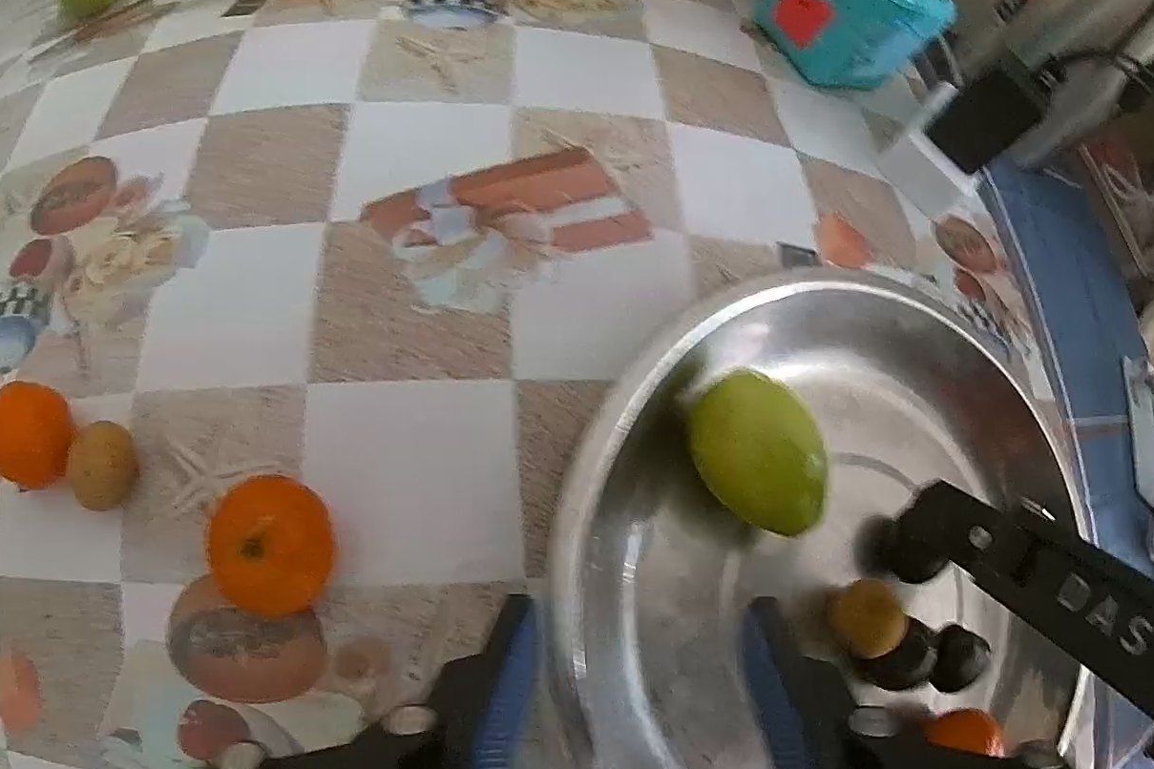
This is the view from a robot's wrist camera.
For this image, determine the depth of the teal box near (848, 11). I need it in centimetres. Answer: Estimated at 21.8 centimetres.
For this image, determine the depth of the small brown fruit near (865, 618). I need it in centimetres. Answer: Estimated at 16.7 centimetres.
For this image, determine the depth of the steel bowl near (624, 471). I need it in centimetres. Answer: Estimated at 15.9 centimetres.
For this image, determine the depth of the green mango near (756, 452). I need it in centimetres. Answer: Estimated at 16.0 centimetres.
How broad is the green mango near (756, 452) in centimetres? Answer: My estimate is 3.7 centimetres.
For the log: distance between the small brown fruit near (865, 618) and the green mango near (756, 452) in centimetres? Answer: Somewhere around 6.4 centimetres.
